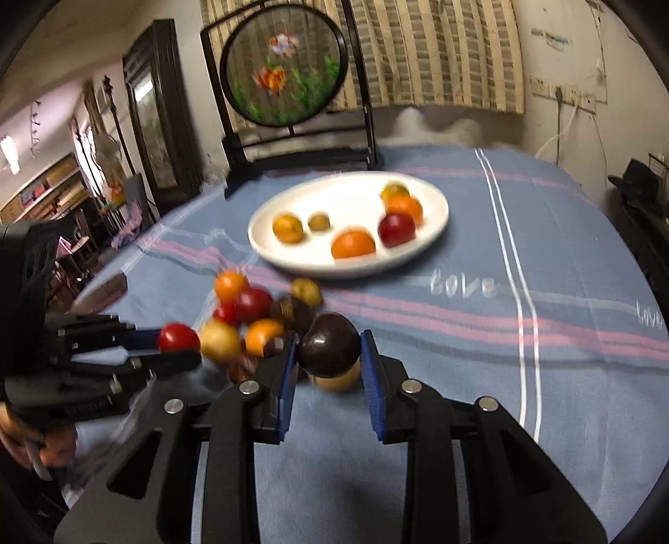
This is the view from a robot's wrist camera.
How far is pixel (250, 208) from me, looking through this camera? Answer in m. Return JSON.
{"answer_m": 0.453}
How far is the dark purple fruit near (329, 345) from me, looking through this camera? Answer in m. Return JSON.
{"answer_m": 0.102}
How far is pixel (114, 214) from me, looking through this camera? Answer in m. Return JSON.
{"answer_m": 2.285}
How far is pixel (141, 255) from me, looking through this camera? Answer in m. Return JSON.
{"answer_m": 0.411}
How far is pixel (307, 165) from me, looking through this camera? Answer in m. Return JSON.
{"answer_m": 0.520}
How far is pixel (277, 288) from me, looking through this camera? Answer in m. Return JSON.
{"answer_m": 0.269}
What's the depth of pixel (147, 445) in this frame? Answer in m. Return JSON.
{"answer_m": 0.045}
